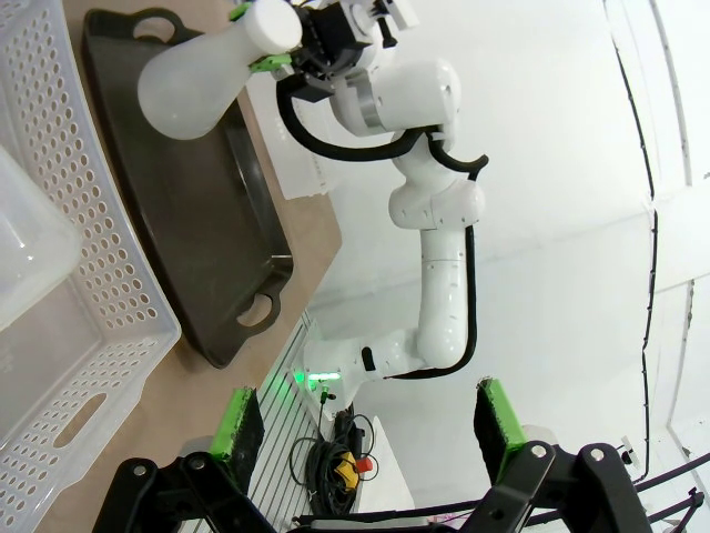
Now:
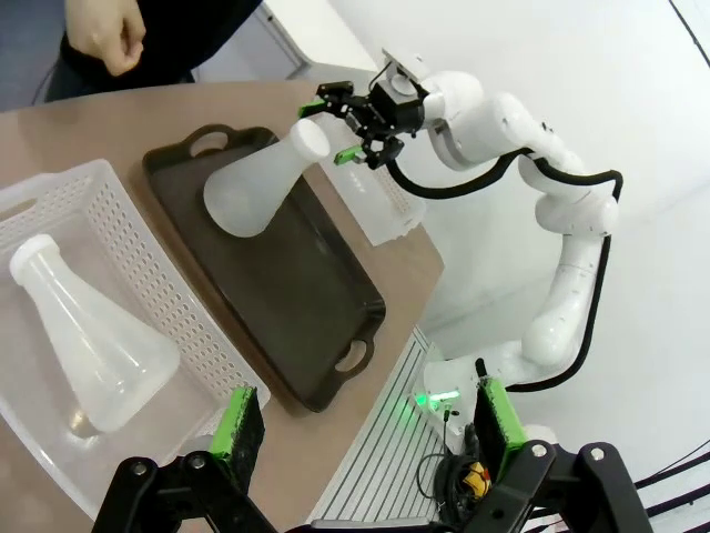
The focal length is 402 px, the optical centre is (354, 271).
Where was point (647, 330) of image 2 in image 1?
[520, 348]
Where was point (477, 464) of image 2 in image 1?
[350, 454]
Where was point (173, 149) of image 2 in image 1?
[118, 17]
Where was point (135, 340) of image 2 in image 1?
[26, 210]
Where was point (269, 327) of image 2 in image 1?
[174, 254]
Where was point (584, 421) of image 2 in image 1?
[443, 426]
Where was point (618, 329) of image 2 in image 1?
[492, 341]
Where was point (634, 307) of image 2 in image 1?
[511, 323]
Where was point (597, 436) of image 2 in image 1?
[455, 443]
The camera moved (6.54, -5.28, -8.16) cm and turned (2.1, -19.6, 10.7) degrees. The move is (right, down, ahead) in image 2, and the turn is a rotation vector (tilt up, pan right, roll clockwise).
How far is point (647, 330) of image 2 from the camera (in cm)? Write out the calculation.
In image 1: (520, 348)
Lens distortion: too large to triangulate
Depth by eye ≈ 149.8 cm
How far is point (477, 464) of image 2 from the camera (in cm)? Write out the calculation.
In image 1: (350, 454)
Lens distortion: too large to triangulate
Depth by eye ≈ 99.5 cm
